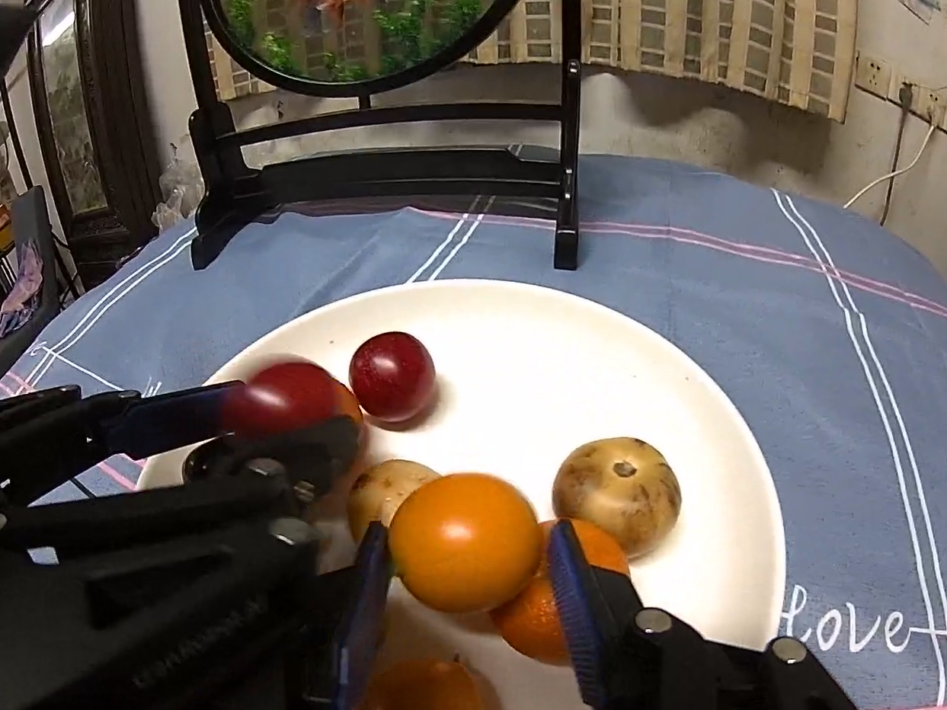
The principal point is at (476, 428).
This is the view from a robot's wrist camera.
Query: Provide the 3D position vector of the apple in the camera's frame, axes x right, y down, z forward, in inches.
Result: -2.4, -0.2, 5.7
